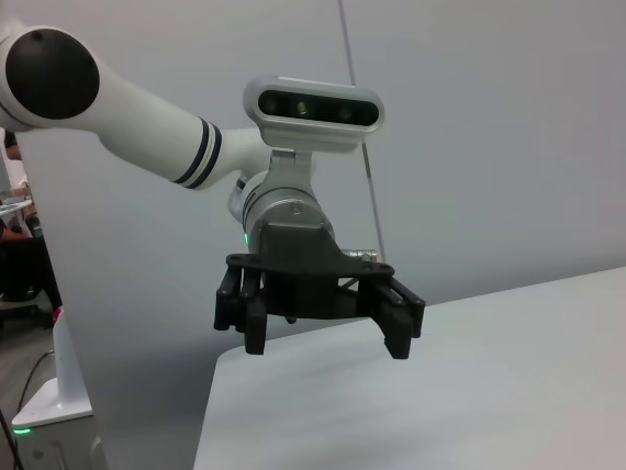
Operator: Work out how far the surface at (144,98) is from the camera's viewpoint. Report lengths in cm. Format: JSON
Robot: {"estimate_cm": 52}
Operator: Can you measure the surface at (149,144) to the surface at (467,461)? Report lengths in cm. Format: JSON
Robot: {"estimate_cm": 36}
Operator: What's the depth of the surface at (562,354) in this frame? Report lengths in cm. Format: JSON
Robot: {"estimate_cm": 69}
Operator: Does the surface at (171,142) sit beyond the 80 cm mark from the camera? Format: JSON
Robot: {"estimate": false}
